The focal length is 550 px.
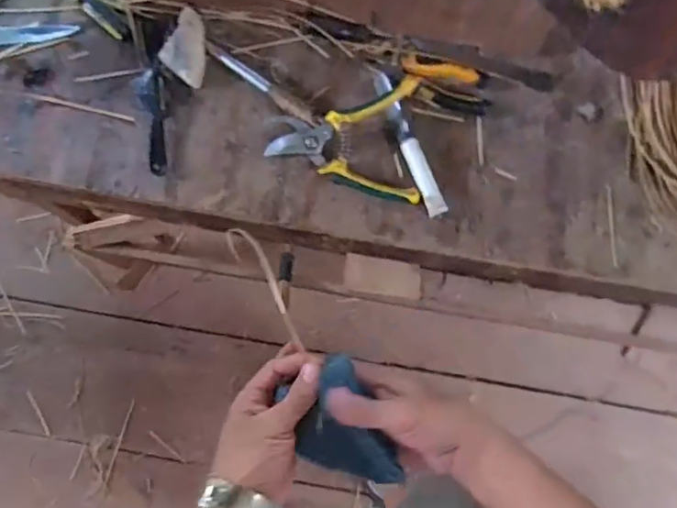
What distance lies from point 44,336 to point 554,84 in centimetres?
117.0

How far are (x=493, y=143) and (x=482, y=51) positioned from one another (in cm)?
12.6

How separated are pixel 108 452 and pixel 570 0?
1249 mm

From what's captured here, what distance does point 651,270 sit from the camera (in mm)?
663

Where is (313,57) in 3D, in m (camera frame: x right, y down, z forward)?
(-0.033, -0.249, 0.706)

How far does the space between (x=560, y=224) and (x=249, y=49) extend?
430 millimetres

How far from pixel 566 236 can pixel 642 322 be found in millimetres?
829

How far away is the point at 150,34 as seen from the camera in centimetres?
68.1

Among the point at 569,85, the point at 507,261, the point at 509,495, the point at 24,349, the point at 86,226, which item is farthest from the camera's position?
the point at 24,349

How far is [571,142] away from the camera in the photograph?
0.686 metres

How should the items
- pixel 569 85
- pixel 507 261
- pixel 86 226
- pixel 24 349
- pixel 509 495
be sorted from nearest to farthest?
1. pixel 509 495
2. pixel 507 261
3. pixel 569 85
4. pixel 86 226
5. pixel 24 349

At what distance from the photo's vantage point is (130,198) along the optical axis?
0.636m

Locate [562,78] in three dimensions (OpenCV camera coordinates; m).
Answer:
(0.284, -0.222, 0.714)

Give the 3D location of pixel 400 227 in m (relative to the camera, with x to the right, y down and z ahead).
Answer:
(0.071, -0.030, 0.642)

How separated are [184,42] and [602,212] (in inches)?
21.10

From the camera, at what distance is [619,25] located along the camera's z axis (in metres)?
0.432

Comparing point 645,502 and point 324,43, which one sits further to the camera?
point 645,502

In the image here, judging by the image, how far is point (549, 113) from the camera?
69.6 cm

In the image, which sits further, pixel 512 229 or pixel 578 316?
pixel 578 316

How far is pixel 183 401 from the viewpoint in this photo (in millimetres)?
1337

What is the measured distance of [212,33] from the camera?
0.694 m

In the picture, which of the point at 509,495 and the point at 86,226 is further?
the point at 86,226

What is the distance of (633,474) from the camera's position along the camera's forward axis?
1.308 m
